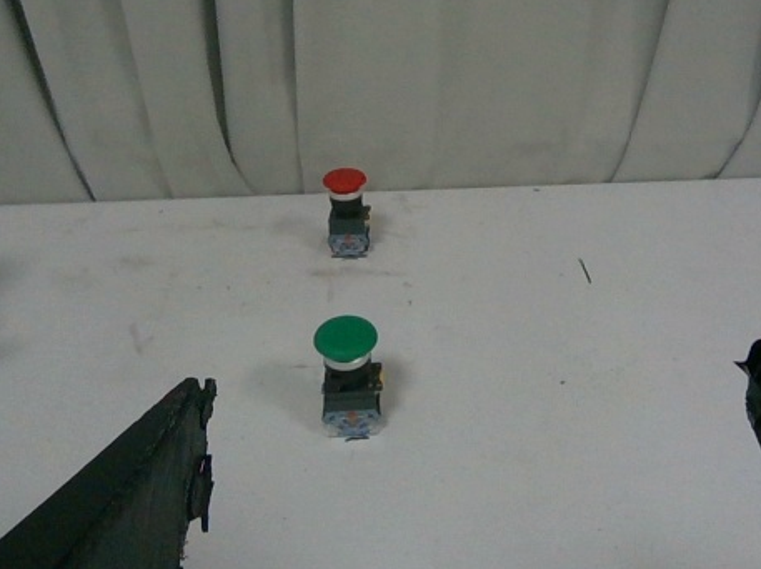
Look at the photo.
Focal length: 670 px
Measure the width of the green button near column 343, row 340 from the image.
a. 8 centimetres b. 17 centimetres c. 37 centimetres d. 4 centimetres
d

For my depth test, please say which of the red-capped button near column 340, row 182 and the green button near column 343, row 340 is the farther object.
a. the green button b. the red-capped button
b

